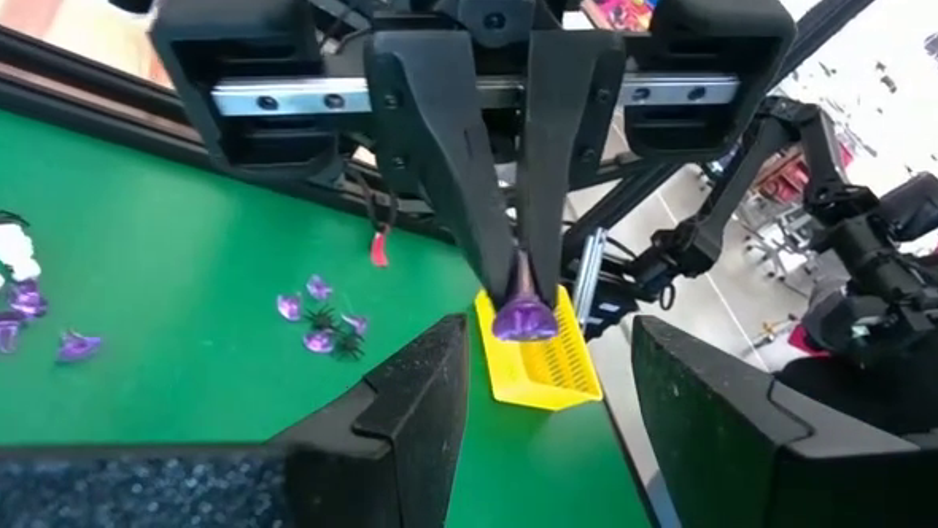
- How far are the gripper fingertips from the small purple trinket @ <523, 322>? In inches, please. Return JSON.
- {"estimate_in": 0.3}
